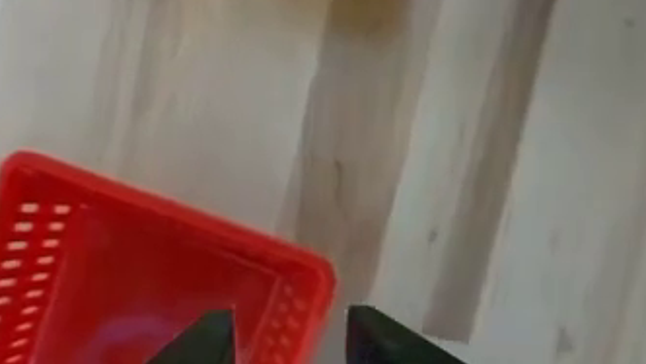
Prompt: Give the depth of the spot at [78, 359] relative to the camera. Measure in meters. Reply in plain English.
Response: Seen from the camera, the spot at [78, 359] lies at a depth of 0.248 meters.

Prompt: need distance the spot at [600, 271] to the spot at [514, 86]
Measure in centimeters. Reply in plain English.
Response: The spot at [600, 271] and the spot at [514, 86] are 8.4 centimeters apart.

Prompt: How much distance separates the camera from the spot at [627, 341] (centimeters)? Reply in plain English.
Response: Looking through the camera, the spot at [627, 341] is about 27.3 centimeters away.

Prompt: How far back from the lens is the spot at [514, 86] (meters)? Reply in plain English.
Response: Looking through the camera, the spot at [514, 86] is about 0.271 meters away.

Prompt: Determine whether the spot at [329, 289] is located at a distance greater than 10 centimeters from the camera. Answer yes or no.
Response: yes

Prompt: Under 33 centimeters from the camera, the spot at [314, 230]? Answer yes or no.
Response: yes

